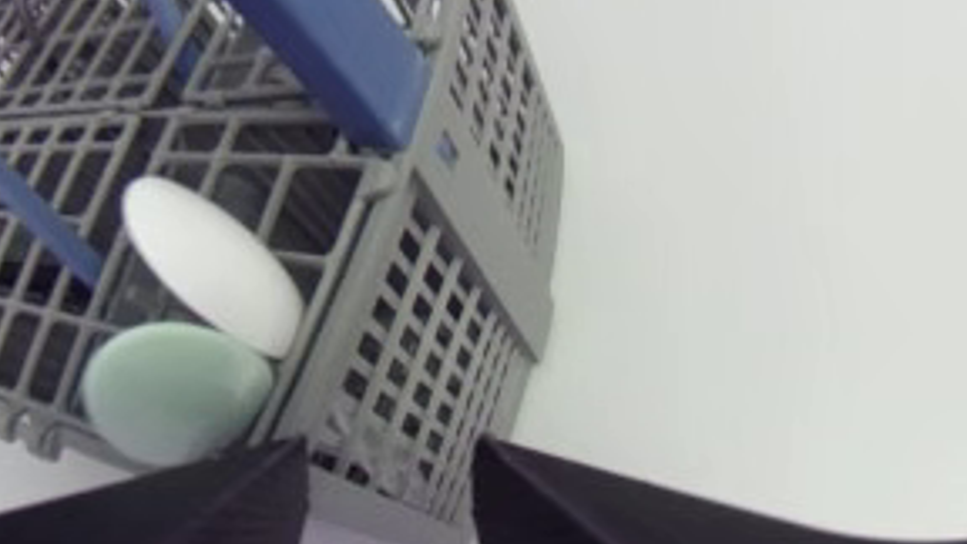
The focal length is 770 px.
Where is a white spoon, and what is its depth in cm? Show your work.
Pixel: (209, 263)
Opposite edges: (127, 188), (295, 337)
Apparent span = √((295 - 127)² + (337 - 188)²) = 225 px
Physical span ≈ 3.5 cm
Distance = focal length · physical span / apparent span = 770 · 3.5 / 225 = 12.0 cm
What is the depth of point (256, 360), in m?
0.12
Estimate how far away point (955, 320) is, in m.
0.18
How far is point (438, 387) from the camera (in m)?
0.16
